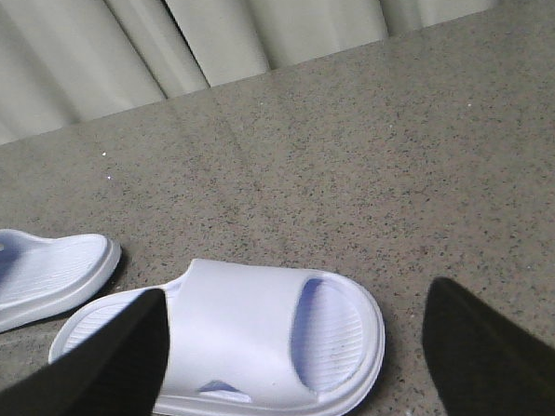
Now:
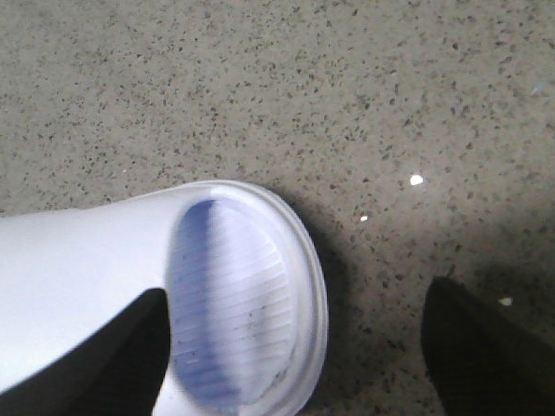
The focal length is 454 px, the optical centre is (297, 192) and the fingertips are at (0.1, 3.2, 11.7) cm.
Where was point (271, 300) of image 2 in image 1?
[349, 342]
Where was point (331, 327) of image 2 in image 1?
[384, 362]
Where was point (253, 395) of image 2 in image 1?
[330, 388]
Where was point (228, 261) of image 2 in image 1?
[324, 318]
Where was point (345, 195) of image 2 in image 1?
[402, 300]
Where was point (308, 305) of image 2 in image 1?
[373, 344]
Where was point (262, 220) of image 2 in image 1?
[351, 295]
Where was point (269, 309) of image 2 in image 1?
[346, 347]
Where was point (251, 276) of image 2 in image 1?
[337, 329]
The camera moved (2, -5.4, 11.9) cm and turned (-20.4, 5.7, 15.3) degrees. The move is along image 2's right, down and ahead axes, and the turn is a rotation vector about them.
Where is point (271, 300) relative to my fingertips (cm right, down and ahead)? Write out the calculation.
Same point in image 1: (349, 342)
Lens distortion: small
With the camera's turn undone = (349, 342) rotated by (20.4, -5.7, -15.3) degrees = (317, 164)
Shift in y = 164 - 300 = -136 px
Pixels from centre = 164 - 192 = -28 px
Depth = (focal length * move down - pixels from centre * move ahead) / shift = (454 * (-5.4) - (-28) * 11.9) / (-136) = (-2451.6 - (-333.2)) / (-136) = -2118.4 / (-136) = 15.6 cm
Right of the camera = (x - centre x) * depth / focal length = (271 - 297) * 15.6 / 454 = -0.9 cm
Down from the camera = (y - centre y) * depth / focal length = (300 - 192) * 15.6 / 454 = 3.7 cm
Offset = (right, down, depth) - fingertips = (-0.9, 3.7, 15.6) - (0.1, 3.2, 11.7) = (-1.0, 0.5, 3.9) cm
Would the fingertips close on that exact spot? no
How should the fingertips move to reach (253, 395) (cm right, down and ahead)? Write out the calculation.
Same point in image 1: (330, 388)
Lens distortion: small
With the camera's turn undone = (330, 388) rotated by (20.4, -5.7, -15.3) degrees = (310, 208)
Shift in y = 208 - 395 = -187 px
Pixels from centre = 208 - 192 = 16 px
Depth = (focal length * move down - pixels from centre * move ahead) / shift = (454 * (-5.4) - 16 * 11.9) / (-187) = (-2451.6 - 190.4) / (-187) = -2642 / (-187) = 14.1 cm
Right of the camera = (x - centre x) * depth / focal length = (253 - 297) * 14.1 / 454 = -1.4 cm
Down from the camera = (y - centre y) * depth / focal length = (395 - 192) * 14.1 / 454 = 6.3 cm
Offset = (right, down, depth) - fingertips = (-1.4, 6.3, 14.1) - (0.1, 3.2, 11.7) = (-1.5, 3.1, 2.4) cm
Would the fingertips close on that exact spot? no
